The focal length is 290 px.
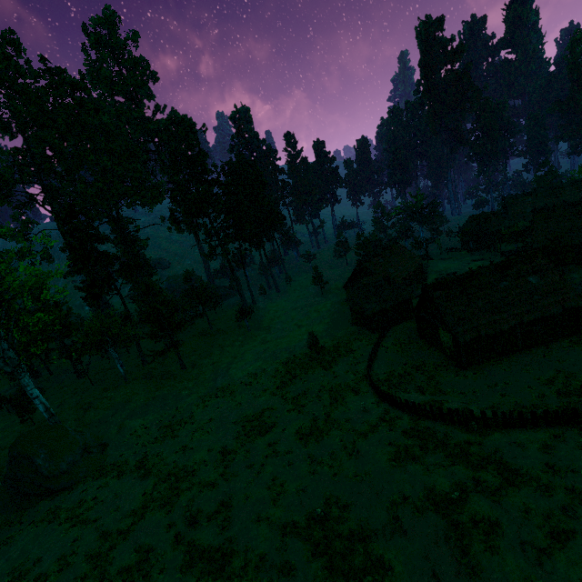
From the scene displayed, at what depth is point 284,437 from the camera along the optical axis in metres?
24.9

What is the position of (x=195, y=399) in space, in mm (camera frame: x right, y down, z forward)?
(-11673, 13222, 35406)

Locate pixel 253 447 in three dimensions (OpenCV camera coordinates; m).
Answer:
(-3.24, 13.45, 24.95)

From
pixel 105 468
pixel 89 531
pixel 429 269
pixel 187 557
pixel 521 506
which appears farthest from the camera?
pixel 429 269

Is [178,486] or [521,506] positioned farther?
[178,486]

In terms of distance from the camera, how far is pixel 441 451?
17.7m

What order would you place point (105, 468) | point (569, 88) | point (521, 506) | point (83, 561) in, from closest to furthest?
point (521, 506)
point (83, 561)
point (105, 468)
point (569, 88)

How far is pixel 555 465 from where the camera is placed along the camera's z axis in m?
14.8

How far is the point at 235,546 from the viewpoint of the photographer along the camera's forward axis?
17.1 metres

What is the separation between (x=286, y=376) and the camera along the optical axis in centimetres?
3428

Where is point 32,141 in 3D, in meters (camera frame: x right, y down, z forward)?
(-39.62, -22.91, 44.56)

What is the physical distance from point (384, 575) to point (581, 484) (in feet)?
33.3

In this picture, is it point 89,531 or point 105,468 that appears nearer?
point 89,531

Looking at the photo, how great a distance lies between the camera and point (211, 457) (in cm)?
2506

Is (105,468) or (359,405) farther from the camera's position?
(105,468)

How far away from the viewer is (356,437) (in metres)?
21.5

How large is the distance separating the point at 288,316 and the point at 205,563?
3782cm

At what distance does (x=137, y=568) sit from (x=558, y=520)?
2229 cm

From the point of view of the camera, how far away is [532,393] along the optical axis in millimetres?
23094

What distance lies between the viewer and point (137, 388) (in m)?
38.6

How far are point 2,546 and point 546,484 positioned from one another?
119 feet

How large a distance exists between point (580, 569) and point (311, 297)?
50195mm

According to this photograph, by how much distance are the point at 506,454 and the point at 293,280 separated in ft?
193
